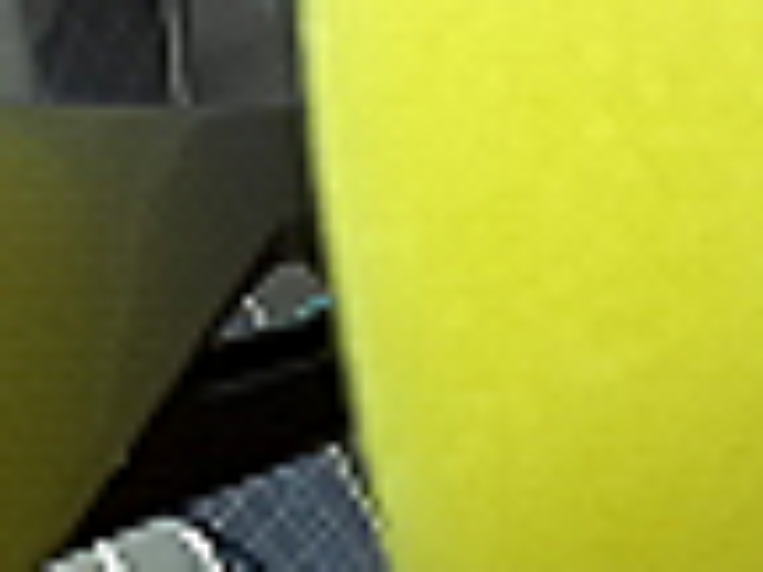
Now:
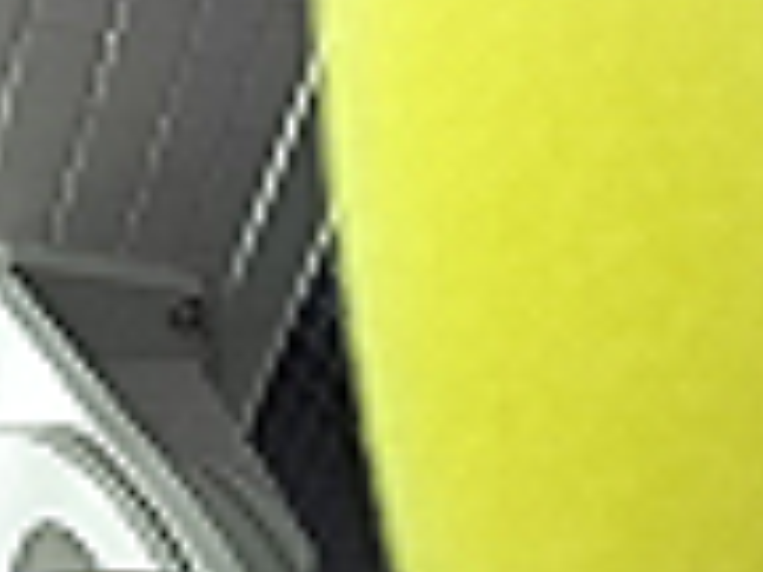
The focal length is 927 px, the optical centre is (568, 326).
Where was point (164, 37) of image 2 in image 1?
out of view
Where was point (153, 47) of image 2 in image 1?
out of view
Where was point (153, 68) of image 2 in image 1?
out of view
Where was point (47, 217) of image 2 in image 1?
out of view
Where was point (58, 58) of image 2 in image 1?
out of view
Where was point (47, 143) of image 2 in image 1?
out of view
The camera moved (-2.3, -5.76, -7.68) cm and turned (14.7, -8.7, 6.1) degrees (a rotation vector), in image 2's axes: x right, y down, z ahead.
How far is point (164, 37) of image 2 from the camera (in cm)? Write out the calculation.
Match in image 1: out of view, so can't triangulate
Depth by eye ≈ 90.2 cm
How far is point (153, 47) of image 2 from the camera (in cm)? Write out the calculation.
Match in image 1: out of view, so can't triangulate
Depth by eye ≈ 90.1 cm
